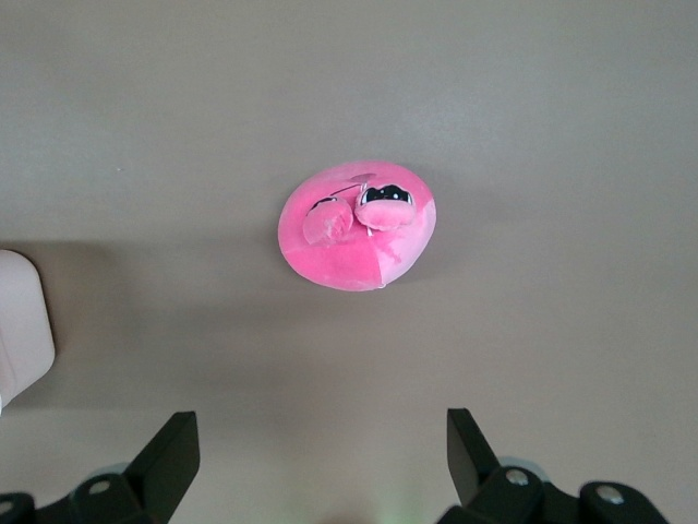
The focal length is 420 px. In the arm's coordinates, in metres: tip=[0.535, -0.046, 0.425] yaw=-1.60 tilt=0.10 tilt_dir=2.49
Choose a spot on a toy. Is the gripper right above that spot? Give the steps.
Toy: pixel (357, 226)
Going straight down, the gripper lands at: (354, 265)
Error right in the image ≈ 0.004 m
Error up in the image ≈ 0.044 m
Image right, in the arm's axes = (cos(yaw), sin(yaw)) = (cos(-1.60), sin(-1.60)) = (-0.029, -1.000)
Image up, in the arm's axes = (-sin(yaw), cos(yaw)) = (1.000, -0.029)
Move = error right × image right + error up × image up = 0.004 × (-0.029, -1.000) + 0.044 × (1.000, -0.029) = (0.044, -0.005) m
Target = tip + move = (0.535, -0.046) + (0.044, -0.005) = (0.579, -0.051) m
Length of the move = √(0.044² + (-0.005)²) = 0.044 m
Lined up (within 0.02 m)? 0.044 ≥ 0.02, so no
